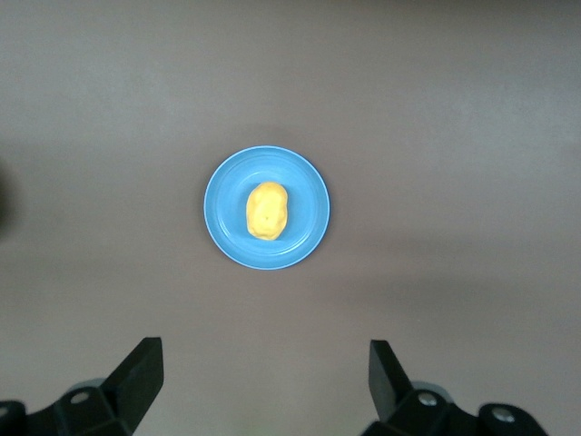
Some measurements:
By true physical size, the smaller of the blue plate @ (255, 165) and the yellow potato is the yellow potato.
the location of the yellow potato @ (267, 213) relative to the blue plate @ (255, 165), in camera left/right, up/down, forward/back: 2.1 centimetres to the right, 7.6 centimetres down and 3.4 centimetres back
